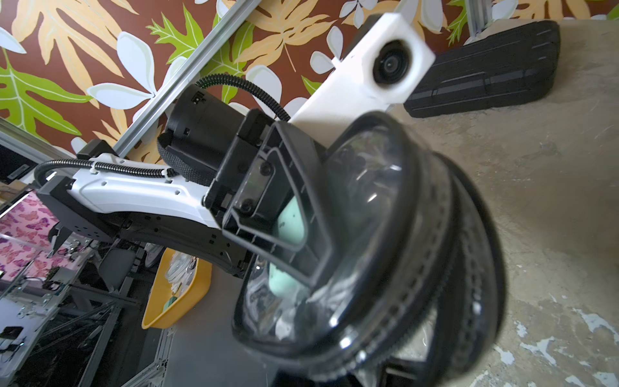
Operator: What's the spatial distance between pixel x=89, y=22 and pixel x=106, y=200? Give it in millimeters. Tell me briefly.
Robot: In the real scene, pixel x=89, y=22 and pixel x=106, y=200 are separated by 390 mm, point to point.
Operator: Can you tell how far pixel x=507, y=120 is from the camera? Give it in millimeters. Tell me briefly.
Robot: Pixel x=507, y=120 is at a depth of 402 mm.
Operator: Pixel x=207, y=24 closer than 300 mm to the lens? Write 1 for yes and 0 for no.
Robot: 0
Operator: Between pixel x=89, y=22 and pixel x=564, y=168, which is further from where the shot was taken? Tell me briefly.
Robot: Of pixel x=564, y=168 and pixel x=89, y=22, the one with the larger depth is pixel x=89, y=22.
